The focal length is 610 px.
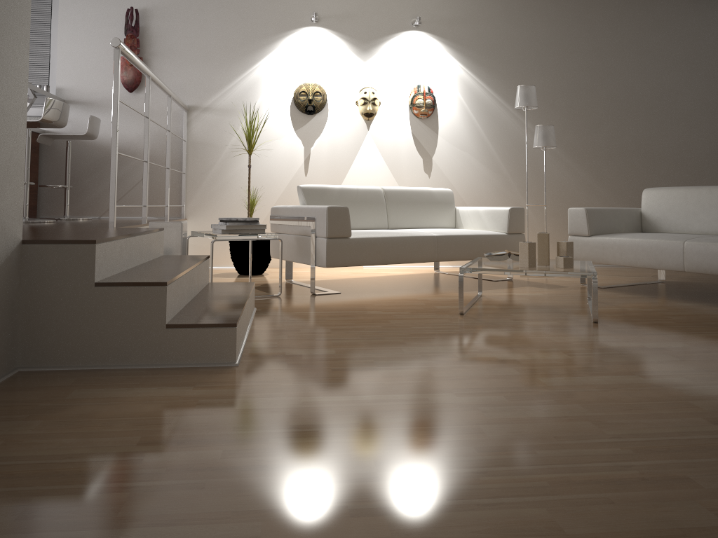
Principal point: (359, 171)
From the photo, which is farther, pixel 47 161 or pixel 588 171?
pixel 588 171

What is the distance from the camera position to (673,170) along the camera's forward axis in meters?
6.20

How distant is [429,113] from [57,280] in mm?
4237

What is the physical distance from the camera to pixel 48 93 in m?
5.18

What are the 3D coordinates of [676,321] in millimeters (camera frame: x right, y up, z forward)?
(1623, -772, 3134)

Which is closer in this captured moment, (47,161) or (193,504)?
(193,504)

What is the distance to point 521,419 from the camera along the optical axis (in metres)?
1.68

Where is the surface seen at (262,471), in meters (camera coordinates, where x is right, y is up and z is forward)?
(-0.21, -0.66, 1.34)

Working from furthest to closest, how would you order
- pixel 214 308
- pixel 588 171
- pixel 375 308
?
pixel 588 171
pixel 375 308
pixel 214 308

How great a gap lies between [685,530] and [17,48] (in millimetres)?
2286

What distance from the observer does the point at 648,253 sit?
397 centimetres

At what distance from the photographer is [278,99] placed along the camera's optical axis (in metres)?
5.79

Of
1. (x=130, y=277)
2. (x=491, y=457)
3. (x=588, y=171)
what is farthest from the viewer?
(x=588, y=171)

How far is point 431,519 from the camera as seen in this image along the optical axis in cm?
114

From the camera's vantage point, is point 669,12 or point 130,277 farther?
point 669,12

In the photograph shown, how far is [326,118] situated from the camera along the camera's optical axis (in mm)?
5833

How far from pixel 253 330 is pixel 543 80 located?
14.2ft

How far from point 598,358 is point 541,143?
3.23m

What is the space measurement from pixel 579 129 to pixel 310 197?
3.06 metres

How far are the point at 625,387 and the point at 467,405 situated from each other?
1.90 feet

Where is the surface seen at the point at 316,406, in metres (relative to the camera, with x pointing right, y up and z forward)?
(-0.12, -0.68, 1.77)

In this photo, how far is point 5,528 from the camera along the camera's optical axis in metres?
1.10

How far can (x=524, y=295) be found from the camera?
401cm
